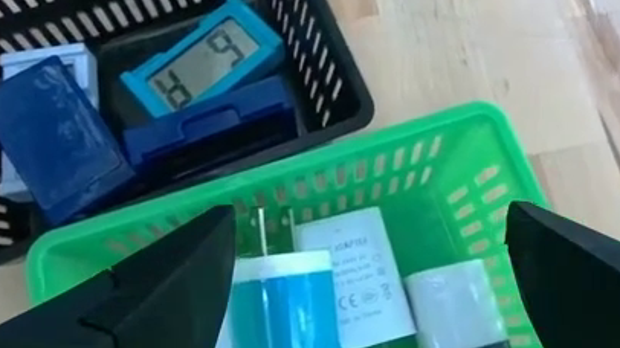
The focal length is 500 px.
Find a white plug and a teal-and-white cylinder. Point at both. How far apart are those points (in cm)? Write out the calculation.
White plug: at (455, 318), depth ~ 16.3 cm
Teal-and-white cylinder: at (284, 315), depth ~ 14.4 cm
Gap across the image ~ 5.5 cm
Depth gap = 16.3 - 14.4 = 1.9 cm
Total distance = sqrt(gap across the image**2 + depth gap**2) = sqrt(5.5**2 + 1.9**2) = 5.8 cm
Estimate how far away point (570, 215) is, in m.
0.207
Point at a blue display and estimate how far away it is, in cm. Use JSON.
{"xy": [203, 67], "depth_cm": 21.2}
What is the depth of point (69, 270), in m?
0.150
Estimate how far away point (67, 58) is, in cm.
20.9
